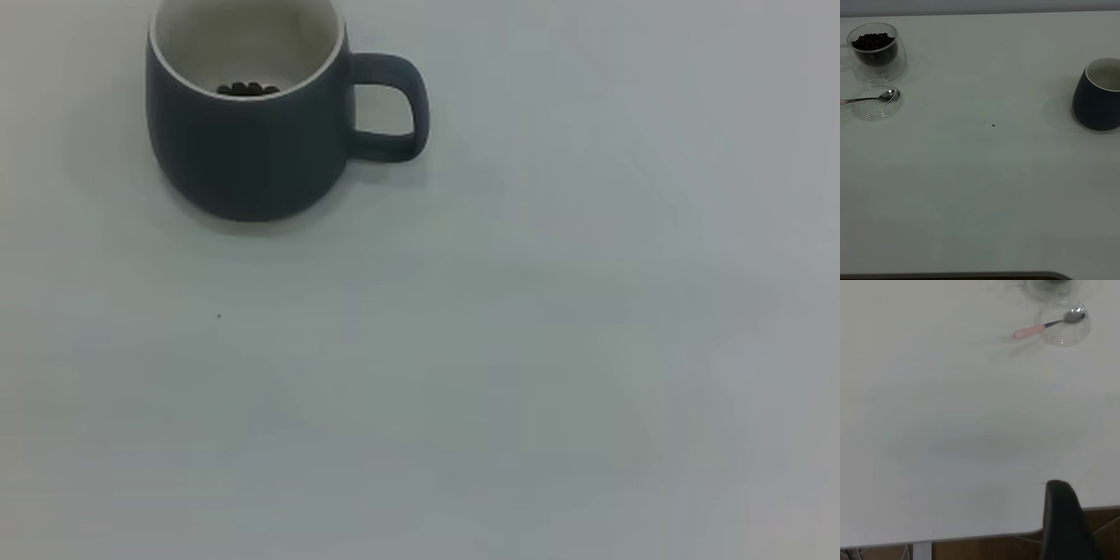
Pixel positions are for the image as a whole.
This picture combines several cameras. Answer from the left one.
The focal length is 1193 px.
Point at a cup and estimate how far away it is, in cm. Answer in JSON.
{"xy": [250, 116], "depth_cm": 49.9}
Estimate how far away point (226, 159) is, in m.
0.522
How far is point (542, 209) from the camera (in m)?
0.571
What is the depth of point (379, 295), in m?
0.545
